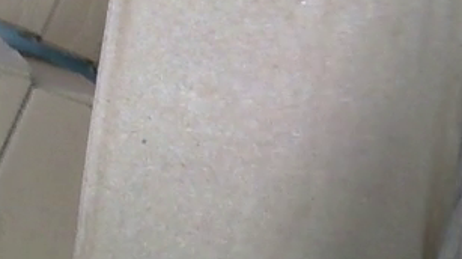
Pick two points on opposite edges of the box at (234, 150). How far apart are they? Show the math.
Actual size ≈ 5.8 cm
Endpoints: (91, 135), (453, 175)
Apparent size = √((453 − 91)² + (175 − 135)²) = 364 px
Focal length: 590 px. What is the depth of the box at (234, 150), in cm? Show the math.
Depth = focal length × actual size ÷ apparent size = 590 × 5.8 ÷ 364 = 9.4 cm
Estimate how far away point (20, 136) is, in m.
0.314
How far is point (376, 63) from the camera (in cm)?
9.3
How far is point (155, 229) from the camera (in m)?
0.094
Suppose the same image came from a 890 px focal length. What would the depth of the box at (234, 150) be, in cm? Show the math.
Depth = focal length × actual size ÷ apparent size = 890 × 5.8 ÷ 364 = 14.2 cm
